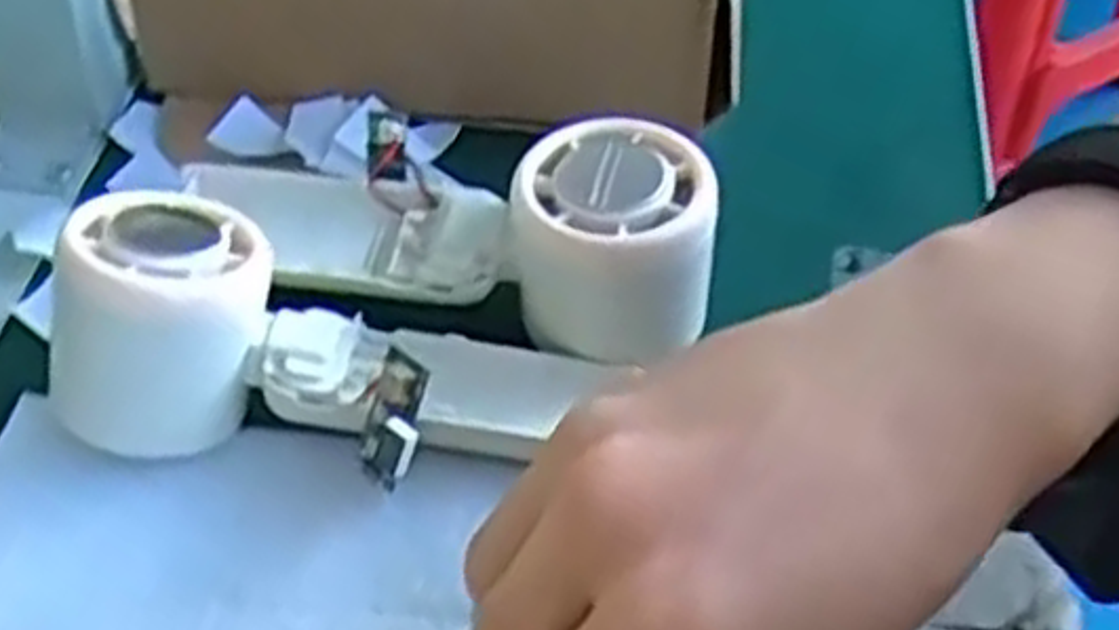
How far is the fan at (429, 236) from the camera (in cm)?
42.4
